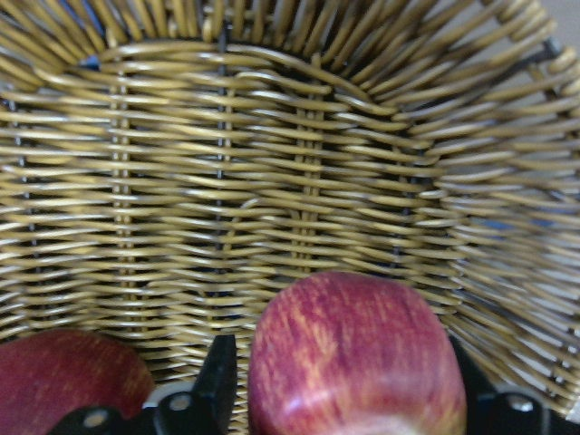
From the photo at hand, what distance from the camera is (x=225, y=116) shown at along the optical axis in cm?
16.3

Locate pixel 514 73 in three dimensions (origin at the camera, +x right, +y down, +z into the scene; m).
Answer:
(0.074, -0.049, 0.145)

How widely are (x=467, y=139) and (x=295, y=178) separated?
2.77 inches

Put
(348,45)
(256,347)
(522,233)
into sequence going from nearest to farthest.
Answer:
(256,347)
(348,45)
(522,233)

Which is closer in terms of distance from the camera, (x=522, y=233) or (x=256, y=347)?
(x=256, y=347)

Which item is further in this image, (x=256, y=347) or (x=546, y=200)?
(x=546, y=200)

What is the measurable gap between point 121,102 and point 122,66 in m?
0.01

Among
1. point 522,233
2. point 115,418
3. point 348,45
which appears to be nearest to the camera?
point 115,418

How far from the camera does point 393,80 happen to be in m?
0.16

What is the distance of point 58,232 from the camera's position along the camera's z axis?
171 millimetres

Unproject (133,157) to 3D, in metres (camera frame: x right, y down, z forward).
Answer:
(-0.065, -0.024, 0.168)

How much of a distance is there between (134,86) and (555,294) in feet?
0.61

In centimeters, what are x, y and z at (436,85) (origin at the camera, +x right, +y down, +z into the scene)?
(5.2, -5.0, 15.9)

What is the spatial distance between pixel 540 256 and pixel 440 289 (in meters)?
0.05

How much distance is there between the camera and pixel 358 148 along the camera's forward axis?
175mm

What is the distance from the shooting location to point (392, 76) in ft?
0.54

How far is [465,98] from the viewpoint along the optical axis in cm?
15.8

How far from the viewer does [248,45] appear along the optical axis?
0.16 metres

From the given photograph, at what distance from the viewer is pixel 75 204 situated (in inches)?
6.65

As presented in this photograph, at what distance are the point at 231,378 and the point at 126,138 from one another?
0.321 ft

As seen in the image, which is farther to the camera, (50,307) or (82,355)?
(50,307)

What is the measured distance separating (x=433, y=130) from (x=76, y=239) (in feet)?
0.50

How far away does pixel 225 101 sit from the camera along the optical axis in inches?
6.35
